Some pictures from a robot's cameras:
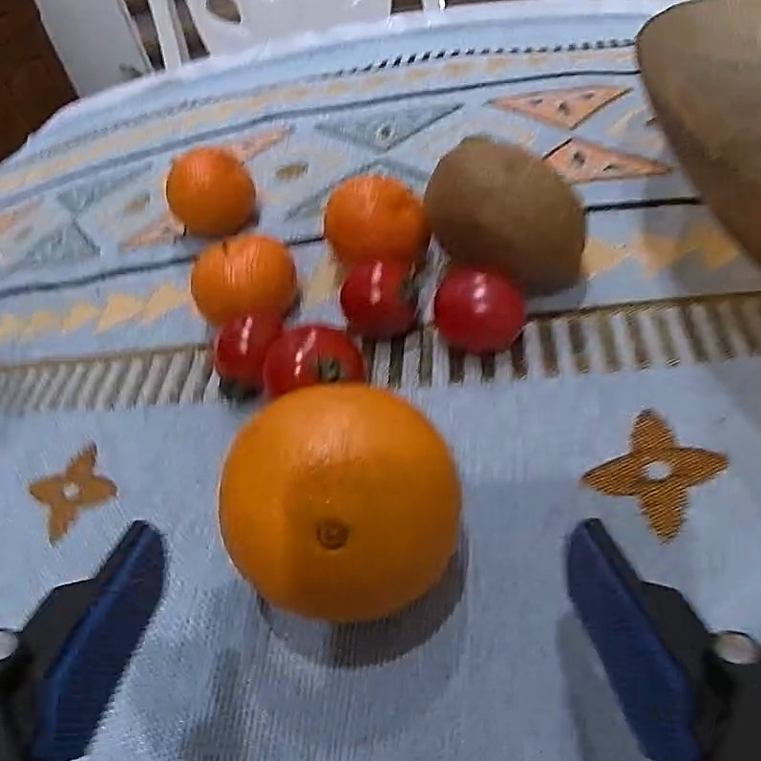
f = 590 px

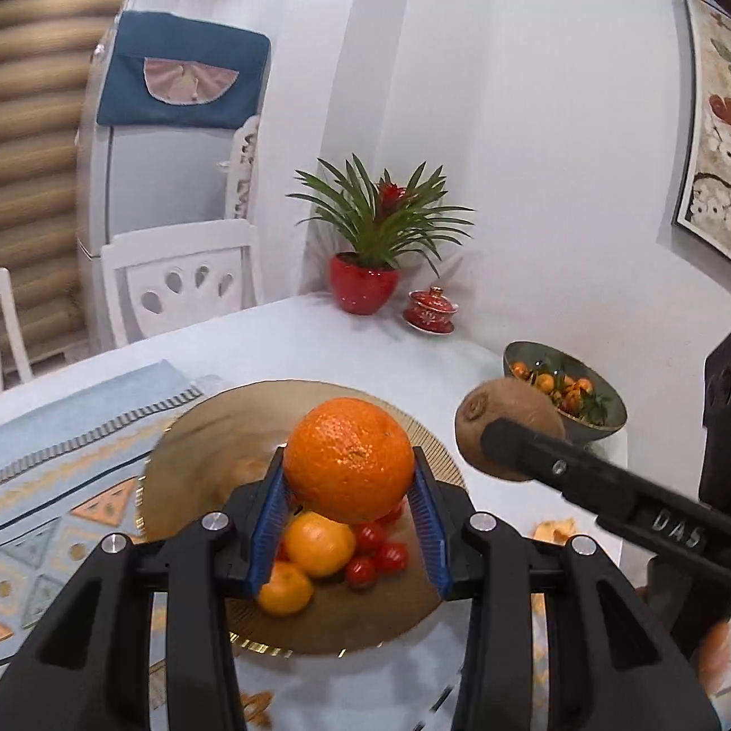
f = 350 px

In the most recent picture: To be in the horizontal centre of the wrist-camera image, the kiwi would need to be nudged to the left.
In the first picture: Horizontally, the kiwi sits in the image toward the right.
